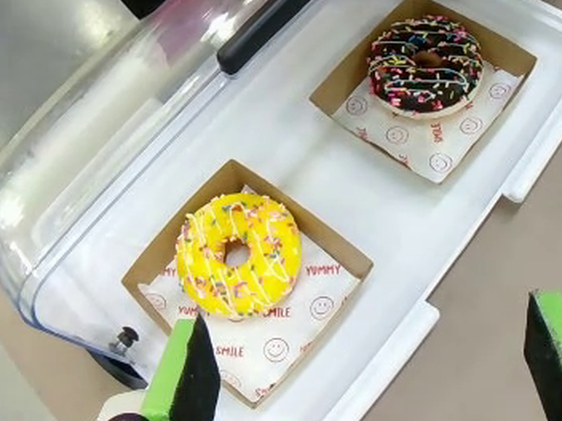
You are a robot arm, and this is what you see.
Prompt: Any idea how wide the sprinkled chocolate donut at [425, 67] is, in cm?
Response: around 9.1 cm

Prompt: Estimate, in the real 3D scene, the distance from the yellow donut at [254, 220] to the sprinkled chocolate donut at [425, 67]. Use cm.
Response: around 17.8 cm

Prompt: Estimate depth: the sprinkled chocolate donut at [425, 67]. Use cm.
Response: around 45.3 cm

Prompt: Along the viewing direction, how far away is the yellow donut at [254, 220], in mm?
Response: around 408 mm

